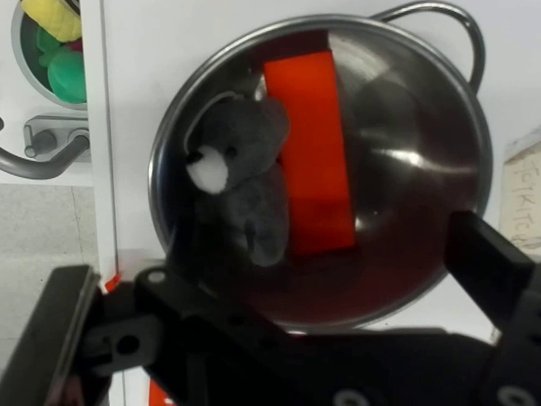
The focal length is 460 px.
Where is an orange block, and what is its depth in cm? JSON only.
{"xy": [300, 75], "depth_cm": 17.9}
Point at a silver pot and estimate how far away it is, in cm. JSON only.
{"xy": [416, 134], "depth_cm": 18.6}
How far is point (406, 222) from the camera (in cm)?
19.2
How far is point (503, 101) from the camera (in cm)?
20.3
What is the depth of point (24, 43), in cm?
57.0
